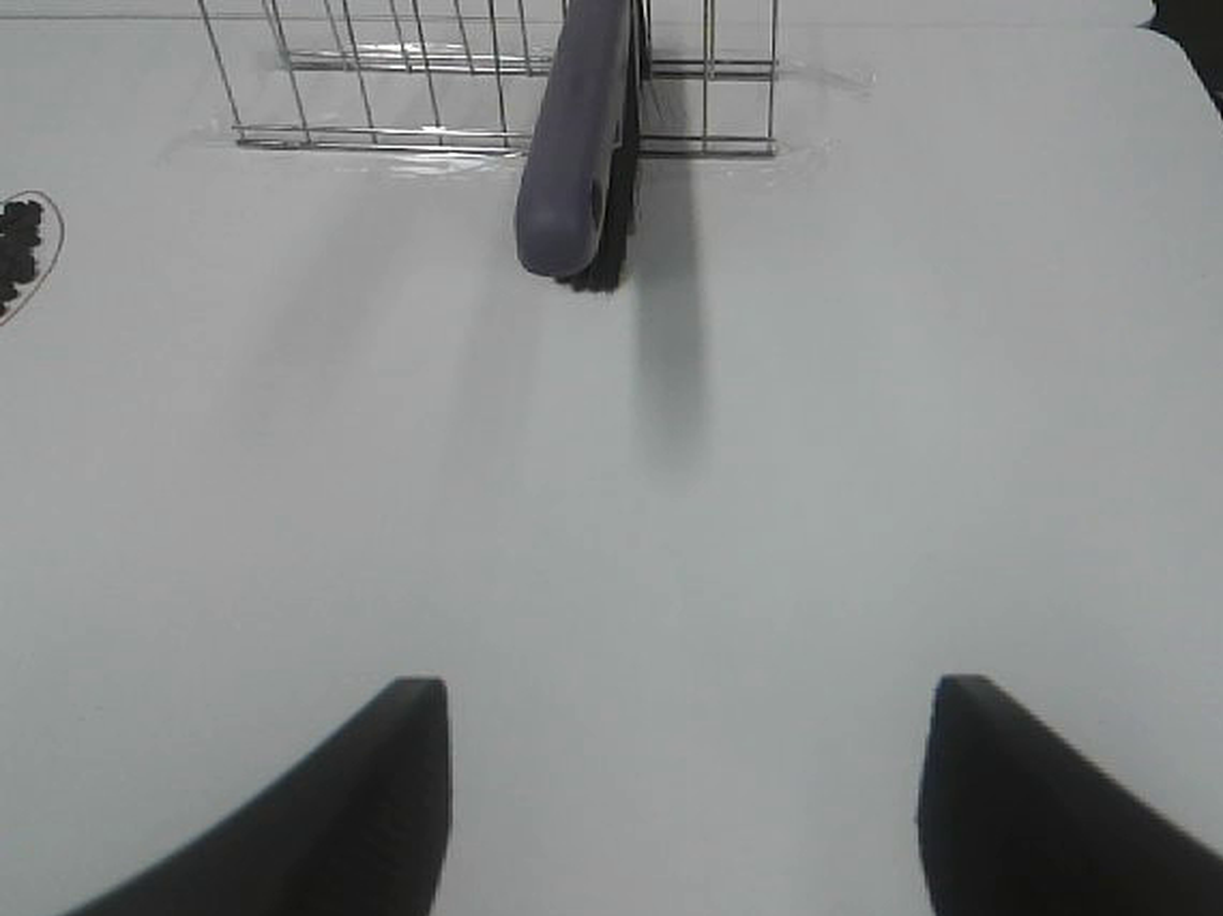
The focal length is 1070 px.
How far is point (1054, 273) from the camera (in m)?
0.540
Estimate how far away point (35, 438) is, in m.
0.460
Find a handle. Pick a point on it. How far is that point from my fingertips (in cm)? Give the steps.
Where the fingertips would meet: pixel (688, 756), depth ≈ 12.0 cm
Handle: pixel (561, 209), depth ≈ 34.9 cm
Forward = object depth − fingertip depth = 34.9 − 12.0 = 22.9 cm
Right of the fingertips ≈ -4.1 cm
Down from the fingertips ≈ -11.8 cm
Total distance = √(forward² + right² + down²) = √(22.9² + (-4.1)² + (-11.8)²) = 26.1 cm
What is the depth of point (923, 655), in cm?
40.4
